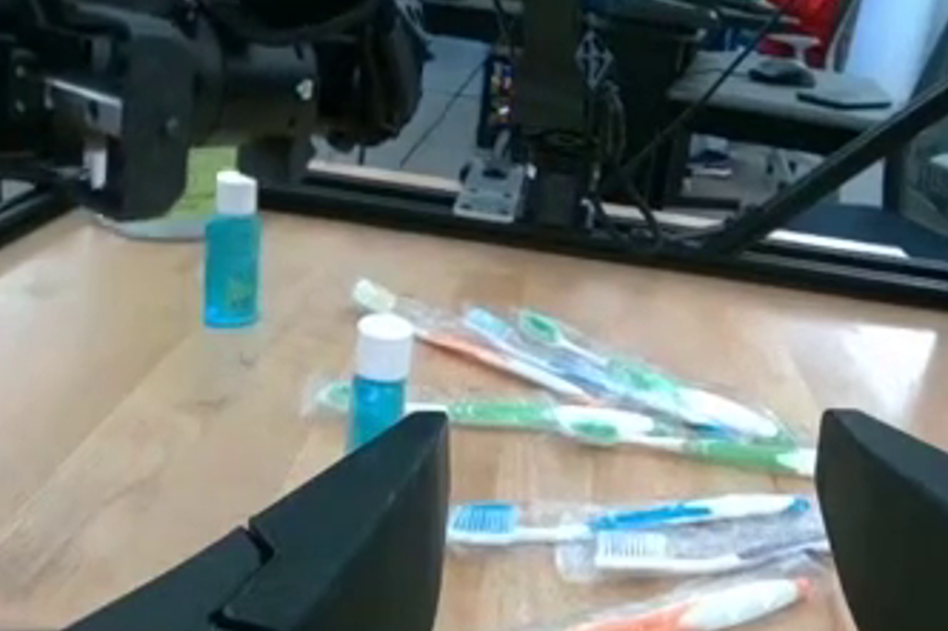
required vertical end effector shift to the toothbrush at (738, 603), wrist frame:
Down 193 mm
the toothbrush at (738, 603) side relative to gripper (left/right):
Right
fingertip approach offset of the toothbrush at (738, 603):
207 mm
